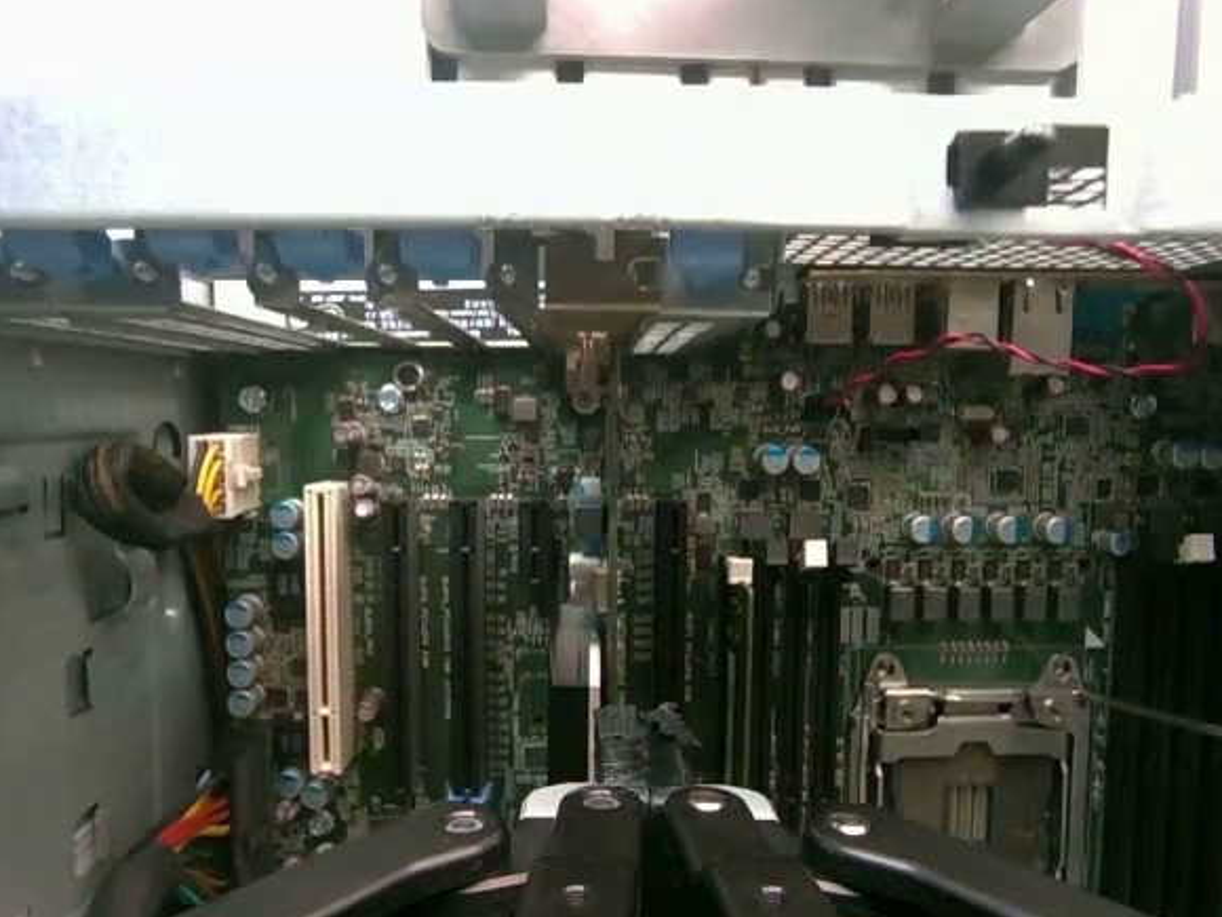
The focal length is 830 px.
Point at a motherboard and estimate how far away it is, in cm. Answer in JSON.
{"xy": [833, 555], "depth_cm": 23.7}
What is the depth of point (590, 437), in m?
0.252
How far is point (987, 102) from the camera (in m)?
0.099
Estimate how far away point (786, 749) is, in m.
0.256
